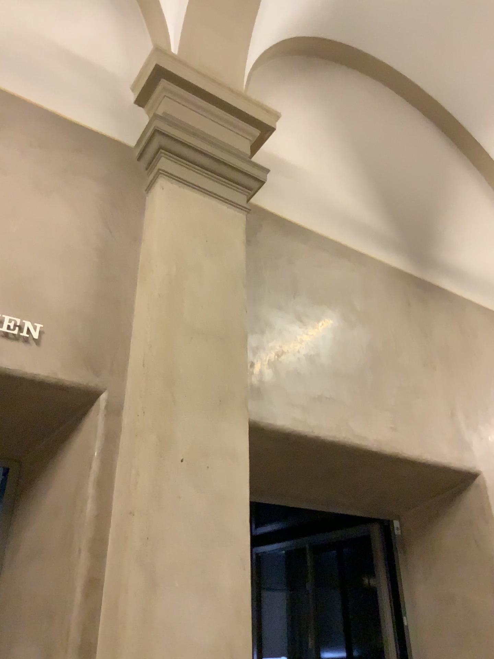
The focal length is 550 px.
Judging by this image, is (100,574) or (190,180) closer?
(100,574)

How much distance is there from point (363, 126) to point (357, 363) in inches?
99.7

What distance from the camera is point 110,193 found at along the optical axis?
288 centimetres

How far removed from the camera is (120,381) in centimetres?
236

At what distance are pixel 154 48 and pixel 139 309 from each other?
1.84m

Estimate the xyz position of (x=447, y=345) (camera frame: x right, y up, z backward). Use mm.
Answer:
(1478, -163, -4000)

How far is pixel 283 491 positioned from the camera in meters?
3.27

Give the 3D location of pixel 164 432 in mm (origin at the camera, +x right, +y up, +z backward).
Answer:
(-330, -446, -2219)

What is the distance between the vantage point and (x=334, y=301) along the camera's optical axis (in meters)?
3.53

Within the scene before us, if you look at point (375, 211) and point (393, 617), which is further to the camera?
point (375, 211)

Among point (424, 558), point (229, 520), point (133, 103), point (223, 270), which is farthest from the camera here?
point (424, 558)

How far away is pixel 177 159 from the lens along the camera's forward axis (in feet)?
9.80

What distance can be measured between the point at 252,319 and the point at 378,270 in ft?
4.46

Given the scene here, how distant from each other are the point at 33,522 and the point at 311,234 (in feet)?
7.94

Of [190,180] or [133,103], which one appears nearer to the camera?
[190,180]

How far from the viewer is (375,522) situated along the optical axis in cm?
372

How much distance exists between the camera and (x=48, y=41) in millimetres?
3090

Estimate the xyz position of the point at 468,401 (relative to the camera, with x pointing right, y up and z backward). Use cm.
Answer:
(155, -55, -381)

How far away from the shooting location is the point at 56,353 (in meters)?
2.32

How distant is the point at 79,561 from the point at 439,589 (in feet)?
8.05

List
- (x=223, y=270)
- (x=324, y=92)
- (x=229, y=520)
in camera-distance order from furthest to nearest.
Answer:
(x=324, y=92), (x=223, y=270), (x=229, y=520)

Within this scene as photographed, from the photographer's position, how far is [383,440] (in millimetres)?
3215

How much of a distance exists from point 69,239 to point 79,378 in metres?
0.70
